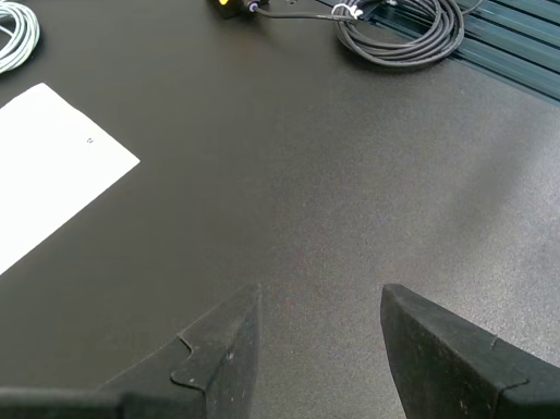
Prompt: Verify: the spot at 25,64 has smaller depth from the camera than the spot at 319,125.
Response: Nope

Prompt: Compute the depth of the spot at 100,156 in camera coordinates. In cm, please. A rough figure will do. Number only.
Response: 50

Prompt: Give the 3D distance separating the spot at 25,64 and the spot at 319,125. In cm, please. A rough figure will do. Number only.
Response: 43

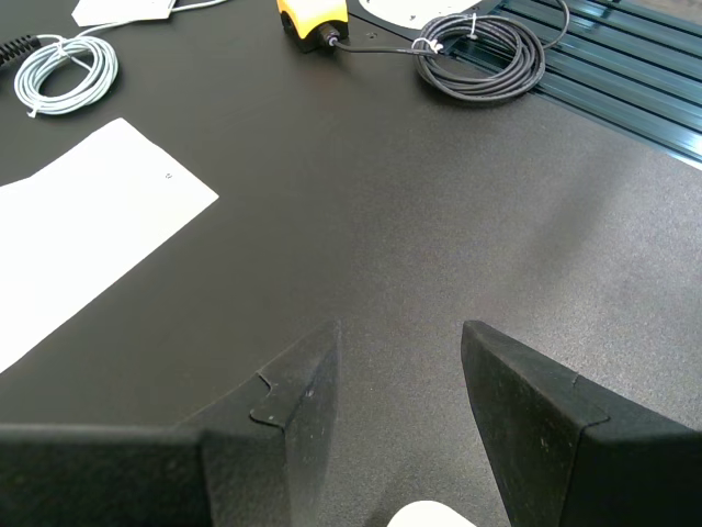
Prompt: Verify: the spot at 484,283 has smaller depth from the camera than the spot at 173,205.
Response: Yep

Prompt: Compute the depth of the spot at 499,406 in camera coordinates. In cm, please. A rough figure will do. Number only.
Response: 8

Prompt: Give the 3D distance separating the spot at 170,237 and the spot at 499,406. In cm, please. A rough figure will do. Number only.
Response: 45

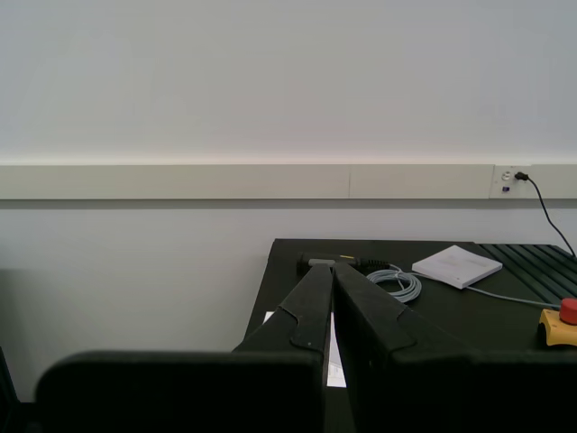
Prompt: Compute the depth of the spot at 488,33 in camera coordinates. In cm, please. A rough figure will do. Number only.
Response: 98

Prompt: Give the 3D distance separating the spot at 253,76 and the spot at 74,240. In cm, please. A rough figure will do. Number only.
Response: 77

